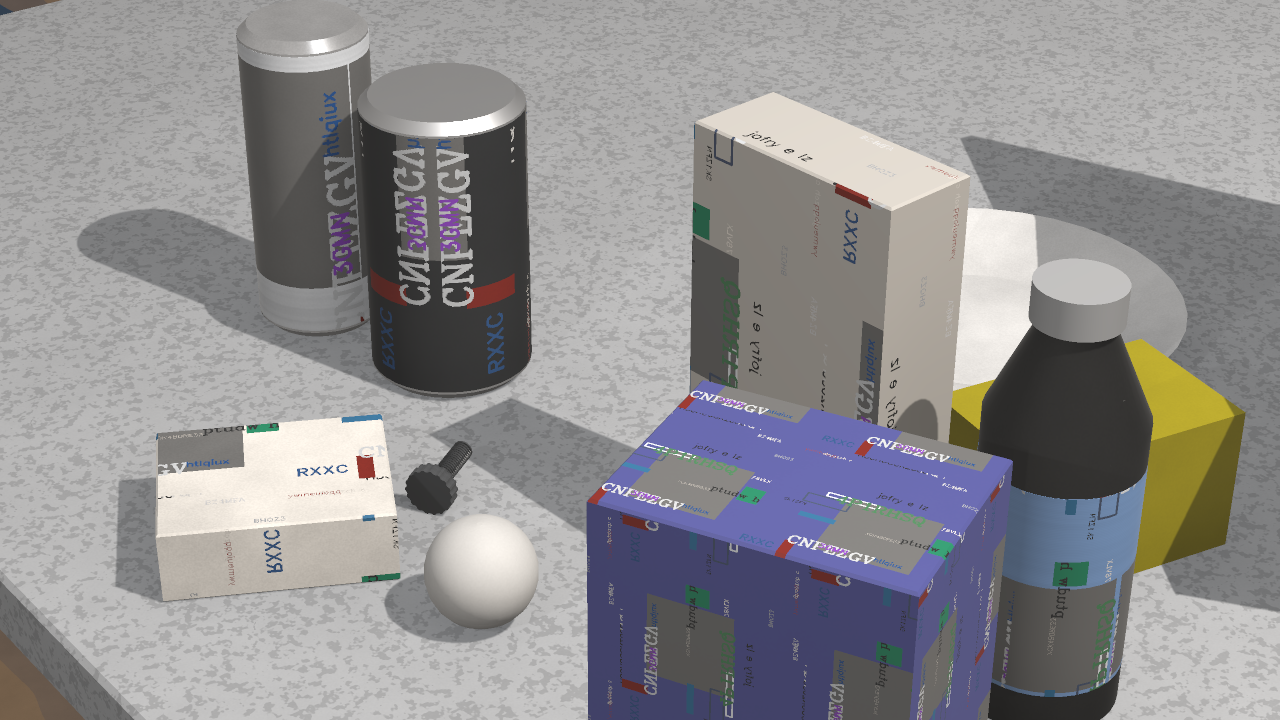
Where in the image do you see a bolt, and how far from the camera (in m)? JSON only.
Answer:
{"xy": [437, 481], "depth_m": 0.875}

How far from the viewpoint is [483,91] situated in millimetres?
921

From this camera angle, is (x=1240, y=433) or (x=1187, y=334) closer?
(x=1240, y=433)

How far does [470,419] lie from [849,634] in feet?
1.280

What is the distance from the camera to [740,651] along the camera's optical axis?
592 mm

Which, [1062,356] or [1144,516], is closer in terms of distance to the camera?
[1062,356]

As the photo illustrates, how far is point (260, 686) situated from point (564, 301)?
28.7 centimetres

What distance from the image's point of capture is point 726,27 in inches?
51.24

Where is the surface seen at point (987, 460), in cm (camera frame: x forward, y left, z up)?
(60.9, -9.0, -2.6)

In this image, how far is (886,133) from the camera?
1.181 m

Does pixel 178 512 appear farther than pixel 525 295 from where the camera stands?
No

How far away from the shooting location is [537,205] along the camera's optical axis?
110.9 centimetres

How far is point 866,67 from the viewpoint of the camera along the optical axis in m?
1.254

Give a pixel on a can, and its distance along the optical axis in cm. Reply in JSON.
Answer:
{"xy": [306, 162], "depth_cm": 95.5}

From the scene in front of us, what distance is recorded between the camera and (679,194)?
3.675 ft

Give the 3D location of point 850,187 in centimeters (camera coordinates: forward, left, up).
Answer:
(74.4, -6.6, 5.4)

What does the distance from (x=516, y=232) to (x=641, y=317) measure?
0.101 metres

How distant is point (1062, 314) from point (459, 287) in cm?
29.4

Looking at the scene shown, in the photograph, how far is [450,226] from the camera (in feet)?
2.997
